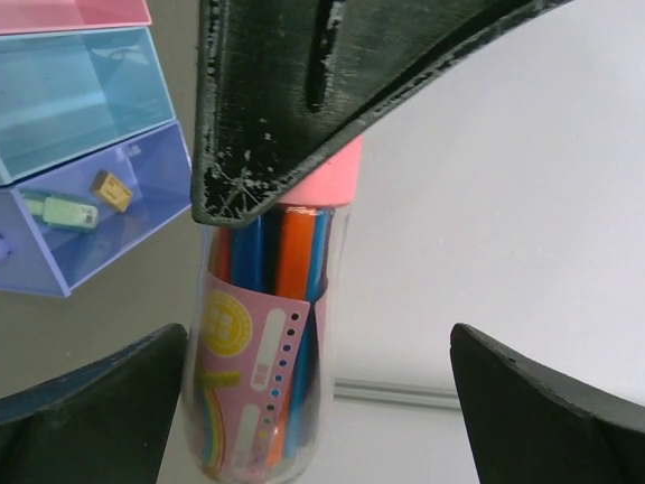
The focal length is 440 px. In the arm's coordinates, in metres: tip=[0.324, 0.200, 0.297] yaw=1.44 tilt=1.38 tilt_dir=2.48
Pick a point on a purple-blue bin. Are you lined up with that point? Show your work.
Purple-blue bin: pixel (19, 254)
Going straight down, the gripper lands: left of the picture
Offset right in the picture ≈ 0.049 m
Offset up in the picture ≈ 0.048 m
Picture right, in the arm's axes = (cos(yaw), sin(yaw)) = (cos(1.44), sin(1.44)) = (0.130, 0.991)
Picture up, in the arm's axes = (-sin(yaw), cos(yaw)) = (-0.991, 0.130)
Move = offset right × picture right + offset up × picture up = 0.049 × (0.130, 0.991) + 0.048 × (-0.991, 0.130) = (-0.041, 0.055) m
Target = tip + move = (0.324, 0.200) + (-0.041, 0.055) = (0.283, 0.255) m
Length of the move = √((-0.041)² + 0.055²) = 0.069 m
Lined up (within 0.02 m)? 0.069 ≥ 0.02, so no
